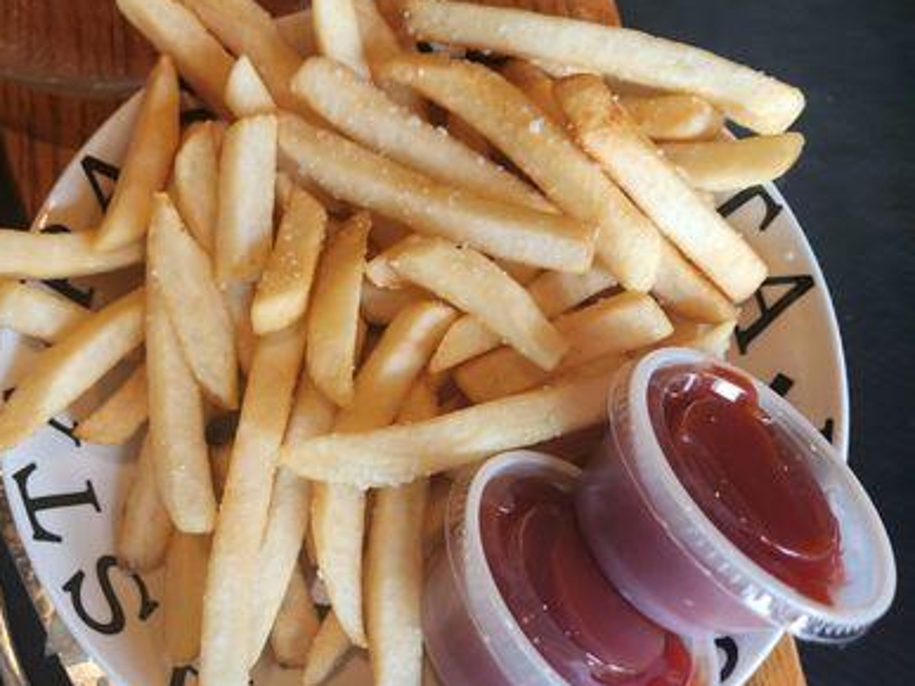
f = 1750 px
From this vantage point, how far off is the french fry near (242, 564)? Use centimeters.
Its depth is about 33.5 cm.

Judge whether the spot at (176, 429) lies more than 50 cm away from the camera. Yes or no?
No

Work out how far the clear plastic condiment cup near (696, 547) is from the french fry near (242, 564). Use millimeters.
approx 85 mm

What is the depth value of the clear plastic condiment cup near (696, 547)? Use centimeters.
Maybe 31.8 cm.

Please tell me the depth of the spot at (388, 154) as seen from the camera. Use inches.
Approximately 14.1 in.

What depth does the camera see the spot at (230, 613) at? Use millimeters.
Roughly 333 mm from the viewpoint.

